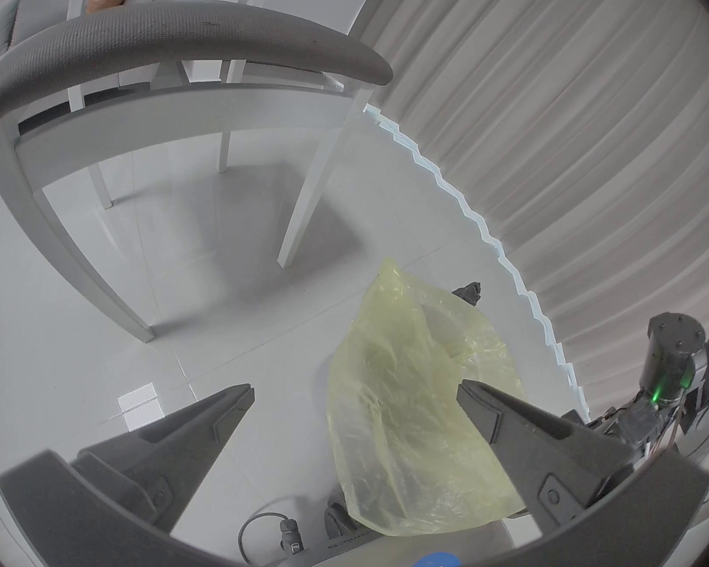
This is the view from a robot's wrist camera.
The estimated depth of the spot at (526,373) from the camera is 32 inches.
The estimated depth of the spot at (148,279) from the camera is 14 inches.
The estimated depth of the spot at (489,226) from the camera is 47 inches.
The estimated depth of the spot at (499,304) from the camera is 36 inches.
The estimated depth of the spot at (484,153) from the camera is 41 inches.
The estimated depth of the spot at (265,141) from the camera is 28 inches.
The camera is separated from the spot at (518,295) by 43 inches.
